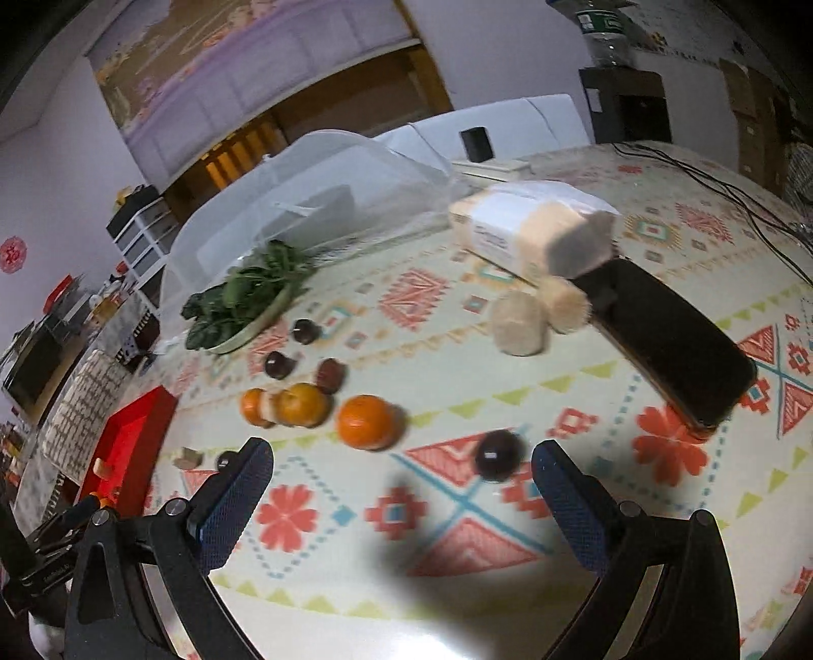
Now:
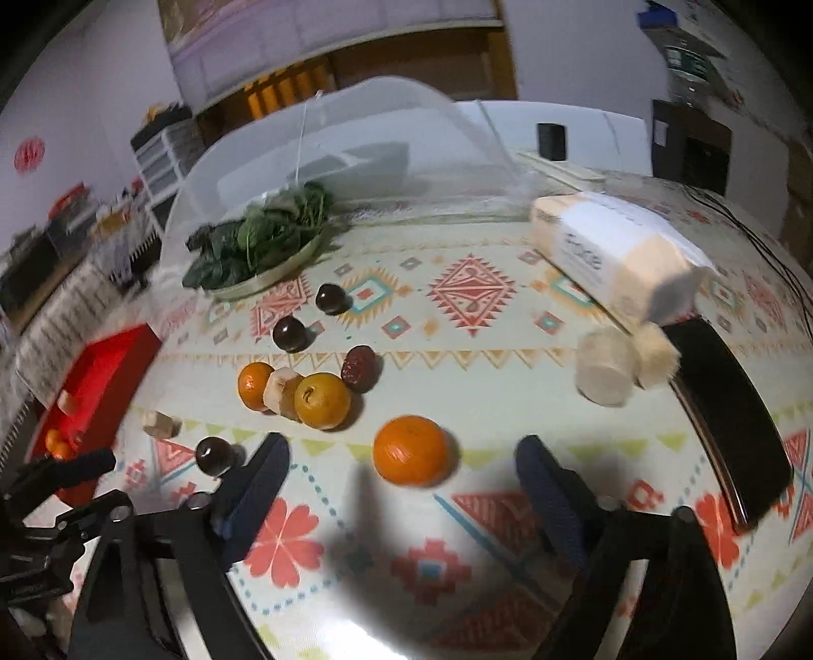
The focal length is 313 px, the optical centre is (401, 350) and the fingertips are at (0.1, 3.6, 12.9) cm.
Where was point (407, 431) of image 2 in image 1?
[356, 405]
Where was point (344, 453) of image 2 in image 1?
[324, 440]
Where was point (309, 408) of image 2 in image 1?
[291, 410]
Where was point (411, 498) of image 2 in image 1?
[375, 460]
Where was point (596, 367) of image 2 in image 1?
[501, 325]
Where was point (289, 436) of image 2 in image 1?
[285, 439]
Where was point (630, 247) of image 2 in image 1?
[525, 220]
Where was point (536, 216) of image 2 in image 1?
[454, 220]
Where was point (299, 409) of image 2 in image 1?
[286, 414]
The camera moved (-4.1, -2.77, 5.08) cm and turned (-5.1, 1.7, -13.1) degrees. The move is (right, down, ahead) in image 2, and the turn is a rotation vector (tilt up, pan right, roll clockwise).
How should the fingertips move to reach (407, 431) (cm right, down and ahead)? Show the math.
Same point in image 1: (356, 405)
Lens distortion: small
Without the rotation = (356, 405) rotated by (5.1, -1.7, 13.1) degrees = (339, 365)
Shift in x = 339 - 407 = -68 px
Pixels from centre = 339 - 401 = -62 px
Depth = (focal length · move right - pixels from centre · move ahead) / shift = (313 · (-4.1) - (-62) · 5.08) / (-68) = (-1283.3 - (-314.96)) / (-68) = -968.34 / (-68) = 14.2 cm
Right of the camera = (x - centre x) · depth / focal length = (407 - 401) · 14.2 / 313 = 0.3 cm
Down from the camera = (y - centre y) · depth / focal length = (431 - 350) · 14.2 / 313 = 3.7 cm
From the fingertips = (right, down, depth) - fingertips = (0.3, 3.7, 14.2) - (0.1, 3.6, 12.9) = (0.2, 0.1, 1.3) cm
Between the fingers? maybe
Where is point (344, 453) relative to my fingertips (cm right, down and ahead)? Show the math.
Same point in image 1: (324, 440)
Lens distortion: small
Without the rotation = (324, 440) rotated by (5.1, -1.7, 13.1) degrees = (301, 391)
Shift in y = 391 - 453 = -62 px
Pixels from centre = 391 - 350 = 41 px
Depth = (focal length · move down - pixels from centre · move ahead) / shift = (313 · (-2.77) - 41 · 5.08) / (-62) = (-867.01 - 208.28) / (-62) = -1075.29 / (-62) = 17.3 cm
Right of the camera ≈ -3.4 cm
Down from the camera ≈ 6.1 cm
From the fingertips = (right, down, depth) - fingertips = (-3.4, 6.1, 17.3) - (0.1, 3.6, 12.9) = (-3.5, 2.5, 4.4) cm
Between the fingers? no
